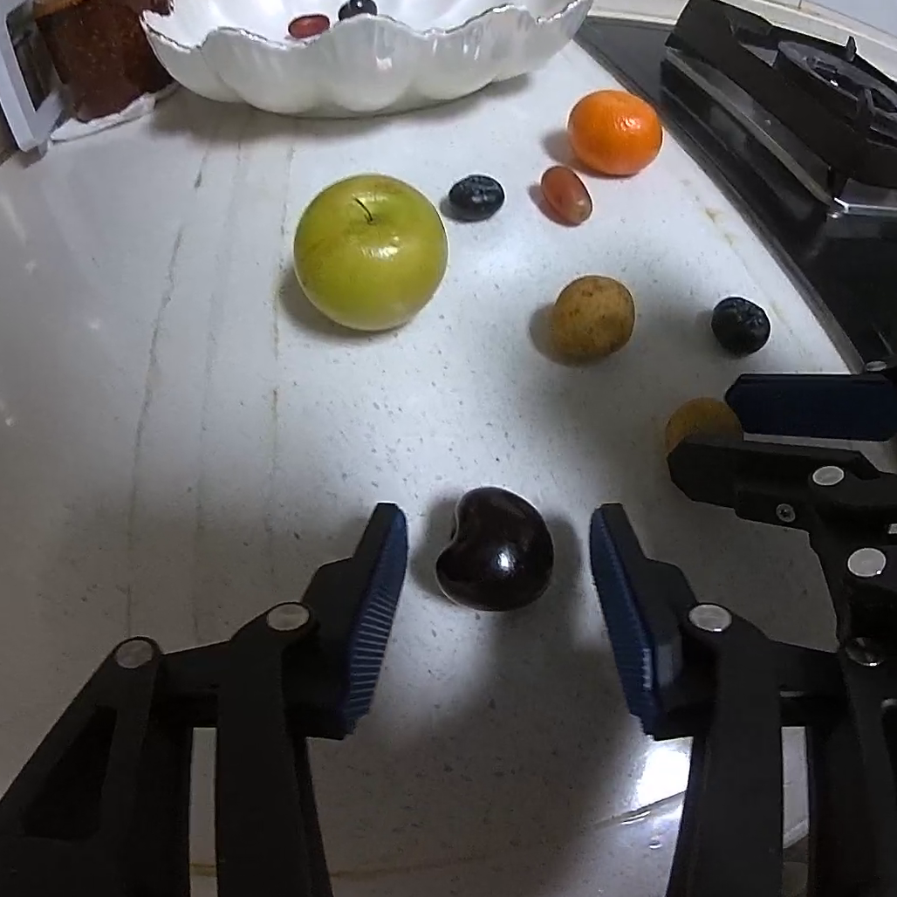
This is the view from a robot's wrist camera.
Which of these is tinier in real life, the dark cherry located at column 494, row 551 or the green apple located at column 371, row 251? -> the dark cherry
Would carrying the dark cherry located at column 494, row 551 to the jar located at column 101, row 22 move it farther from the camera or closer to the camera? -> farther
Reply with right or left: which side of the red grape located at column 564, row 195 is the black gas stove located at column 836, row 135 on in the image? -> right
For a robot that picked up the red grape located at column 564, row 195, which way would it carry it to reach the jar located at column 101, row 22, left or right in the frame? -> left
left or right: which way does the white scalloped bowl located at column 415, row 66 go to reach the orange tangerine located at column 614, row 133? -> right
